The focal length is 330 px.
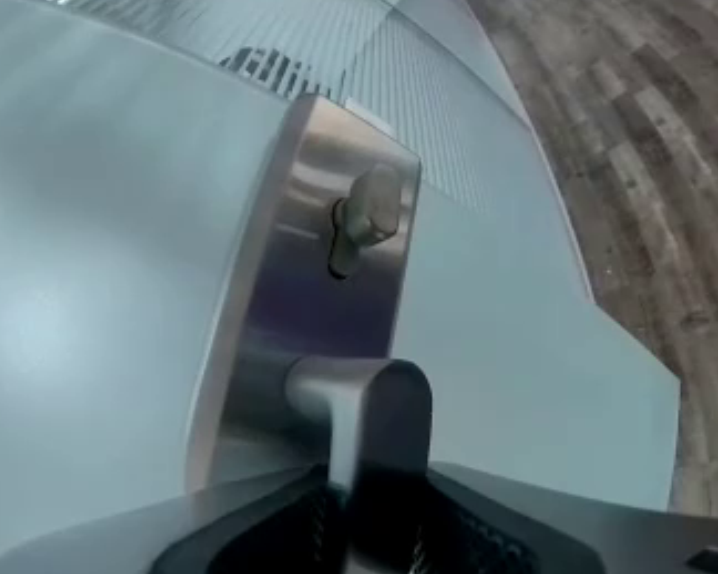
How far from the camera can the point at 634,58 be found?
3.166 feet

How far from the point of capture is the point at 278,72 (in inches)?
18.02

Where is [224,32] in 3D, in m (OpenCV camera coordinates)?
(-0.204, -0.392, 0.426)

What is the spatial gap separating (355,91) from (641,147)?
102.8 centimetres

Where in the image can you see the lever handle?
(380, 422)

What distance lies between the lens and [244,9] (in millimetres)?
475

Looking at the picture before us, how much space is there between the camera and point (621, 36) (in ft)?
3.383

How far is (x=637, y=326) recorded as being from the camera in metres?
0.778

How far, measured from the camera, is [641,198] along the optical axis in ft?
2.836

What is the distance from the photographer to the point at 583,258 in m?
0.982

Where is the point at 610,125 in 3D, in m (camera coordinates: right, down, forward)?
(0.933, -0.614, 1.015)

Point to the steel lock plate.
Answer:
(306,258)

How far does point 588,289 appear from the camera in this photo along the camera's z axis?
0.942 meters
